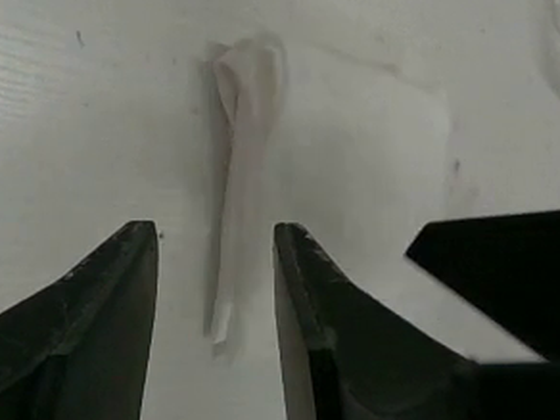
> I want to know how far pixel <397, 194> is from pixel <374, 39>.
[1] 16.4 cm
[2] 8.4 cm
[2]
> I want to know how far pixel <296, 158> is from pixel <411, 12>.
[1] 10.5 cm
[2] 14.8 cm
[2]
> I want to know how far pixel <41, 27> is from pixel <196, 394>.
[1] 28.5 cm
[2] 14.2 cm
[2]
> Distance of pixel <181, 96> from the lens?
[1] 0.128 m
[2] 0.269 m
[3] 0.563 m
[2]
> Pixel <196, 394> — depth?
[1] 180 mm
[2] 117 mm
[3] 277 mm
[3]
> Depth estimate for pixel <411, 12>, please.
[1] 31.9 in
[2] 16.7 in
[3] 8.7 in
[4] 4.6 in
[2]
